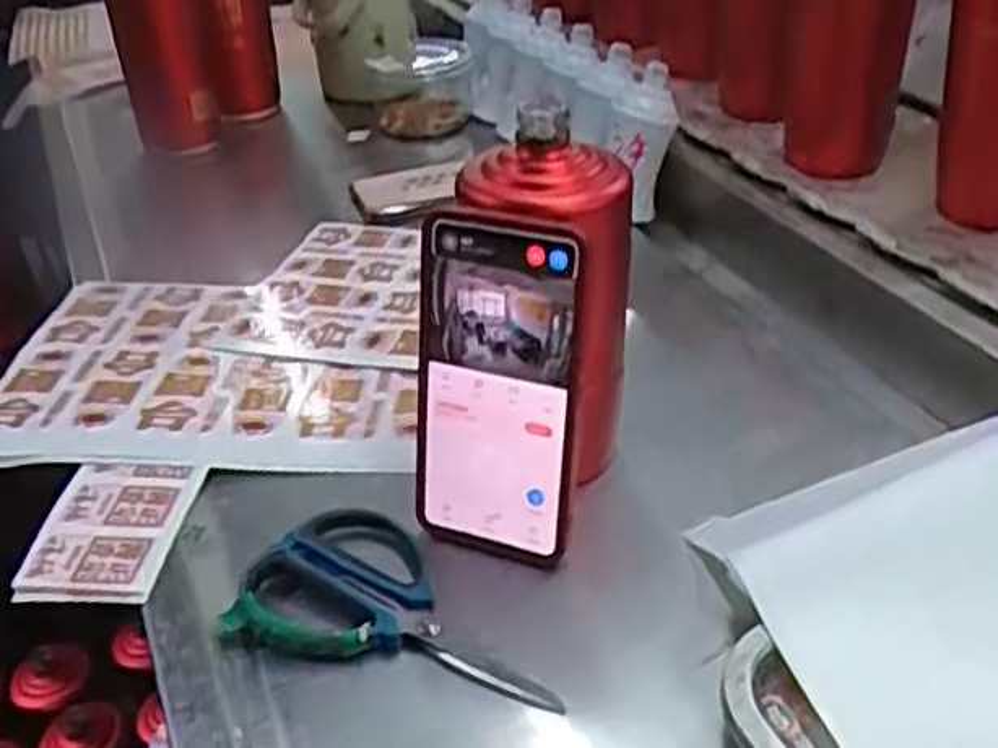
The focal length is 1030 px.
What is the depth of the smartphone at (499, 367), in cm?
49.2
